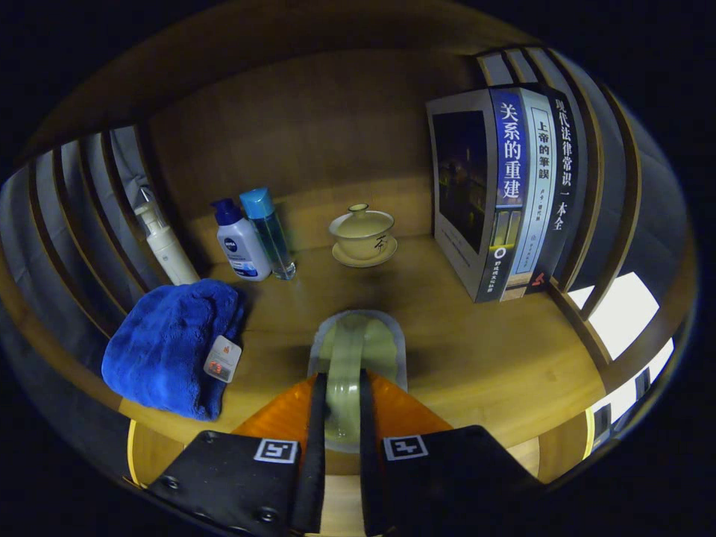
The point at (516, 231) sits 186 mm from the camera.
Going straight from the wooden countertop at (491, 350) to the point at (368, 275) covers 189 mm.
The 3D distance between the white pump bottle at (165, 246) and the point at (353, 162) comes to 308 mm.
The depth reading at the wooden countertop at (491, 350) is 193 mm.
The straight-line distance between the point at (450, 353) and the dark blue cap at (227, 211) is 318 mm.
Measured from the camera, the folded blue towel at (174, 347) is 157 mm away.
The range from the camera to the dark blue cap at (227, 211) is 277 mm.
